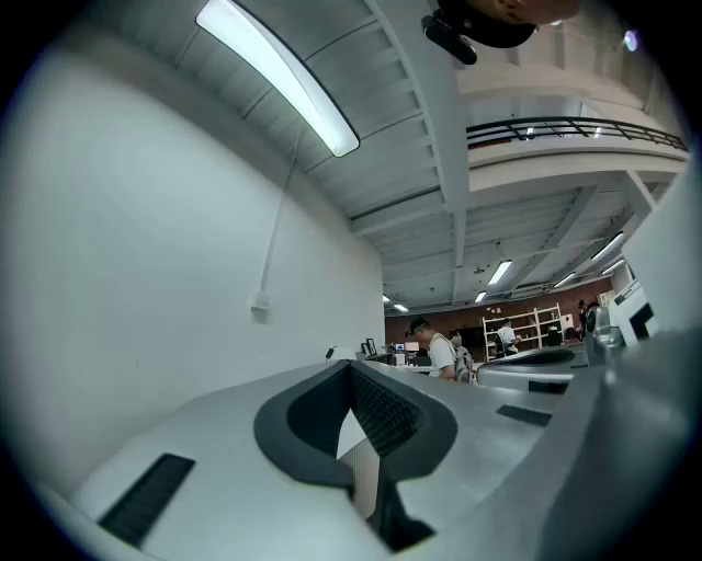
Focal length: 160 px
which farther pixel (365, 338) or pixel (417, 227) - Pixel (417, 227)
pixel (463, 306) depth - 13.4 feet
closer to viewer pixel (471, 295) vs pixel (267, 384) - Pixel (267, 384)
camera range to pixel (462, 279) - 11.4 feet
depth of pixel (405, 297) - 15.1 feet
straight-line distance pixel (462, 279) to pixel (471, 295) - 2.9 feet
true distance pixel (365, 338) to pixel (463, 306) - 12.3 feet
